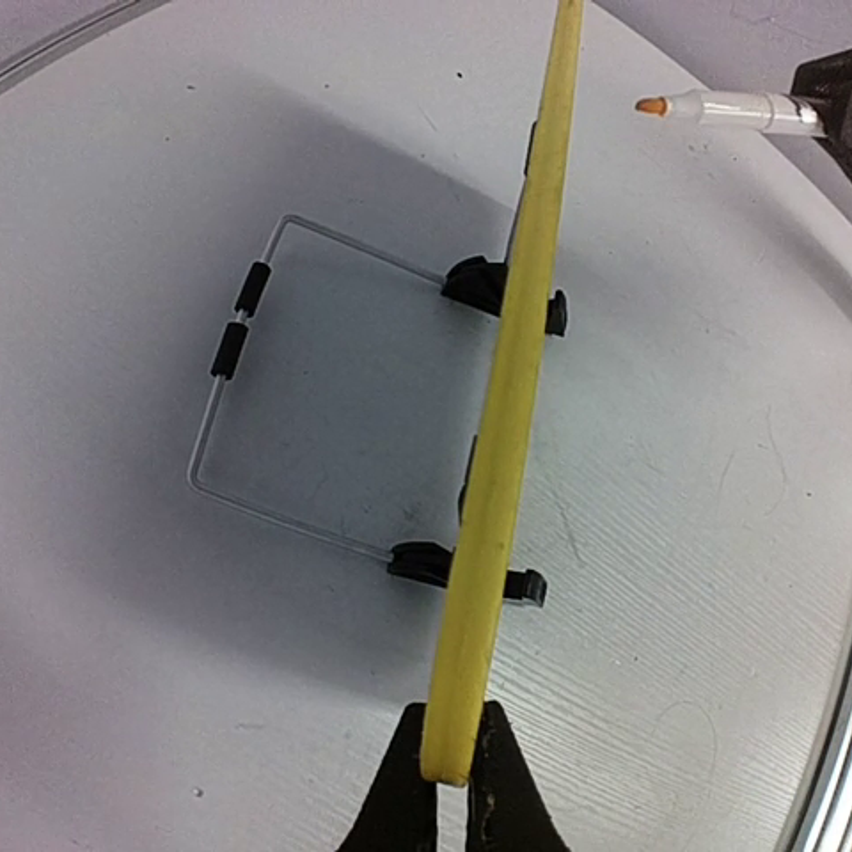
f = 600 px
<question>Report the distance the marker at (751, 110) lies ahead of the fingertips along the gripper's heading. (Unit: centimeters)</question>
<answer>7.4</answer>
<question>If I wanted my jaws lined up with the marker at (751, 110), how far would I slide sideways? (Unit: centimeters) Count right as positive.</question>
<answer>+6.7</answer>
